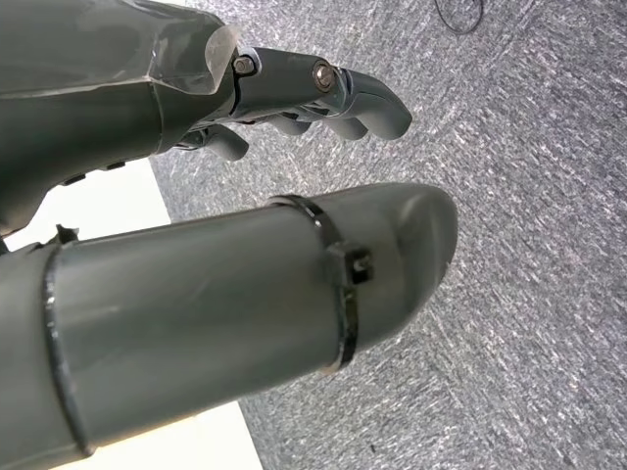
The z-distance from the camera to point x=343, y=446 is seventy-three centimetres.
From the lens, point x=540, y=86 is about forty-nine centimetres away.
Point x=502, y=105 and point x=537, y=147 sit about seven centimetres from each other.
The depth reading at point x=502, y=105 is fifty-three centimetres.
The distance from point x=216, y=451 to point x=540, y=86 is eighty-seven centimetres.
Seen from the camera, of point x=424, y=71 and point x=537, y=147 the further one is point x=424, y=71.
